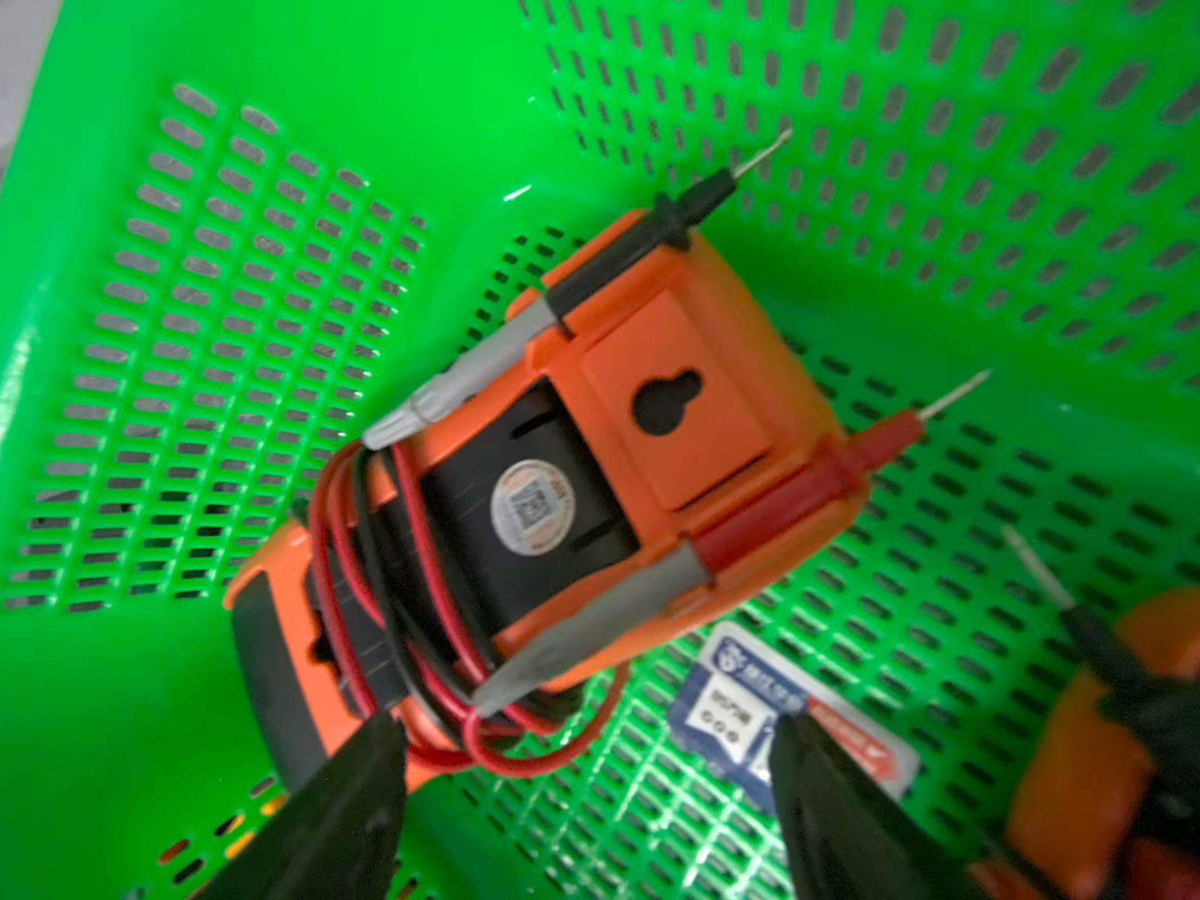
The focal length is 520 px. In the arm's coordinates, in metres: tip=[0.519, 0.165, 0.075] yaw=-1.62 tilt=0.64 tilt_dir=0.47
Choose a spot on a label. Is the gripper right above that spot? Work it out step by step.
Label: pixel (535, 505)
Where the gripper would land: (671, 647)
Offset right in the picture ≈ -0.017 m
Offset up in the picture ≈ 0.039 m
Picture right, in the arm's axes = (cos(yaw), sin(yaw)) = (cos(-1.62), sin(-1.62)) = (-0.049, -0.999)
Picture up, in the arm's axes = (-sin(yaw), cos(yaw)) = (0.999, -0.049)
Move = offset right × picture right + offset up × picture up = -0.017 × (-0.049, -0.999) + 0.039 × (0.999, -0.049) = (0.040, 0.015) m
Goal = tip + move = (0.519, 0.165) + (0.040, 0.015) = (0.559, 0.180) m
Length of the move = √(0.040² + 0.015²) = 0.043 m
Lined up (within 0.02 m)? 0.043 ≥ 0.02, so no
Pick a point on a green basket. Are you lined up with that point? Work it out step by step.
Green basket: pixel (1065, 191)
Where the gripper would land: (671, 647)
Offset right in the picture ≈ 0.082 m
Offset up in the picture ≈ 0.093 m
Picture right, in the arm's axes = (cos(yaw), sin(yaw)) = (cos(-1.62), sin(-1.62)) = (-0.049, -0.999)
Picture up, in the arm's axes = (-sin(yaw), cos(yaw)) = (0.999, -0.049)
Move = offset right × picture right + offset up × picture up = 0.082 × (-0.049, -0.999) + 0.093 × (0.999, -0.049) = (0.089, -0.086) m
Goal = tip + move = (0.519, 0.165) + (0.089, -0.086) = (0.608, 0.079) m
Length of the move = √(0.089² + (-0.086)²) = 0.124 m
Lined up (within 0.02 m)? 0.124 ≥ 0.02, so no
